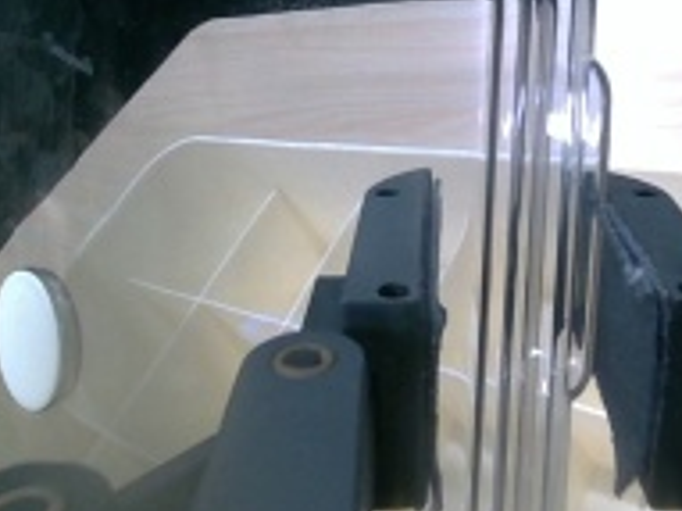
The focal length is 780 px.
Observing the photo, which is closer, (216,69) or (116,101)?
(216,69)

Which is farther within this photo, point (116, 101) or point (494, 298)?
point (116, 101)

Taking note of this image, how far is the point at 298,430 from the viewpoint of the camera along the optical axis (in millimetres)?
63

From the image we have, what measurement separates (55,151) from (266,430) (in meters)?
0.218

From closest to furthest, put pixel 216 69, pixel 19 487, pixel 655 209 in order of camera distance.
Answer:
pixel 19 487 < pixel 655 209 < pixel 216 69

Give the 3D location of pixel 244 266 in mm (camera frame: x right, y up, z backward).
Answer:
(-26, -2, -219)

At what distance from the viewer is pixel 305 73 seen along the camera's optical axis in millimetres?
189

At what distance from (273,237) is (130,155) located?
0.057 metres

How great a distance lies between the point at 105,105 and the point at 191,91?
0.120ft

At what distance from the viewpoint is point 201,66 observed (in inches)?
8.27

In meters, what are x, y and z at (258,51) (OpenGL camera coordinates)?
(-0.020, 0.051, -0.196)

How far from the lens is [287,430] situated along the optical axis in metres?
0.063

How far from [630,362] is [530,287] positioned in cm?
2.0

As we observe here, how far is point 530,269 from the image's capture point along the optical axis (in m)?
0.099

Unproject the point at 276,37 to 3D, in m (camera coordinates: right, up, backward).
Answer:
(-0.015, 0.054, -0.190)

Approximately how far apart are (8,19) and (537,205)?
0.214 m

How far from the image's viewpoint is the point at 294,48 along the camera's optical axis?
7.41 inches

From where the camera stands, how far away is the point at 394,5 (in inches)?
6.48

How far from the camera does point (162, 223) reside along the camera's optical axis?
23.5 cm

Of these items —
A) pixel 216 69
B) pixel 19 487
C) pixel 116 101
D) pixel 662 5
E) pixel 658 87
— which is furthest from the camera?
pixel 662 5

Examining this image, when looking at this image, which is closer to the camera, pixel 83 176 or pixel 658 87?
pixel 83 176

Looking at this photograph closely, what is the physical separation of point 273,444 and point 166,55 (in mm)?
175

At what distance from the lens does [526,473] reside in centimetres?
10.0
